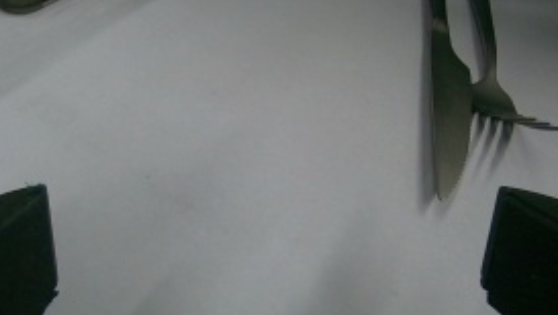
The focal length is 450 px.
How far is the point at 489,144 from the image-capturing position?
8.08 inches

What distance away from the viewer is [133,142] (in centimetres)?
15.8

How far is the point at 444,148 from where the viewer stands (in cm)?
18.7

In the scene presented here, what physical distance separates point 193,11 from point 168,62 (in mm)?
42

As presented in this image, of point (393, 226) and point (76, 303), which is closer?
point (76, 303)

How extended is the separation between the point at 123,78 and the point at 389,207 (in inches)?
4.57

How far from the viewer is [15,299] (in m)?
0.068

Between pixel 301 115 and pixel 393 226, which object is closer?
pixel 393 226

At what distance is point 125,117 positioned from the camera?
0.165 m

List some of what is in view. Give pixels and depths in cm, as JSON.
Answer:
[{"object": "metal knife", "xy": [446, 101], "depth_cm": 20.8}]

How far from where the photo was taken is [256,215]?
0.496 feet

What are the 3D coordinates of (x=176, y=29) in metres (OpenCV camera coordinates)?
(-0.048, -0.060, 0.206)

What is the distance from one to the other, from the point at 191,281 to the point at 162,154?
0.050m

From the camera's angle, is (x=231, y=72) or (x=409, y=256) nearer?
(x=409, y=256)

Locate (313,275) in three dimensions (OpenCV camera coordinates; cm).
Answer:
(1.1, 3.7, 14.2)

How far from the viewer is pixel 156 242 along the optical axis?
135 mm

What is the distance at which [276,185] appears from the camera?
162 millimetres

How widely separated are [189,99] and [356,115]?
7.2cm
